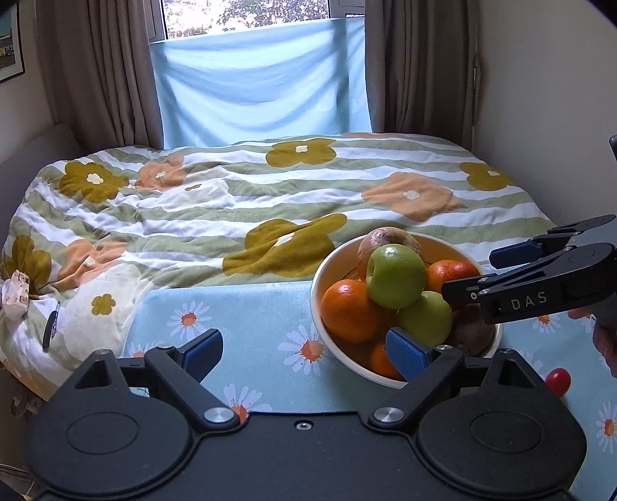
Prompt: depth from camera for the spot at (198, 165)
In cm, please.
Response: The spot at (198, 165) sits about 100.1 centimetres away.

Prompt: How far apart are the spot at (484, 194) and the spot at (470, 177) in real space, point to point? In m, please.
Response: Around 0.132 metres, point to point.

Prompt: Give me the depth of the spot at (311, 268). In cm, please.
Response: Approximately 59.4 centimetres.

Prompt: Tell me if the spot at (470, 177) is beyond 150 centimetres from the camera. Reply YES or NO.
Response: NO.

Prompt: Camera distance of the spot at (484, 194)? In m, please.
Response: 0.763 metres or so.

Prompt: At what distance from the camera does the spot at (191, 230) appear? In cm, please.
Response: It's roughly 75.7 centimetres from the lens.

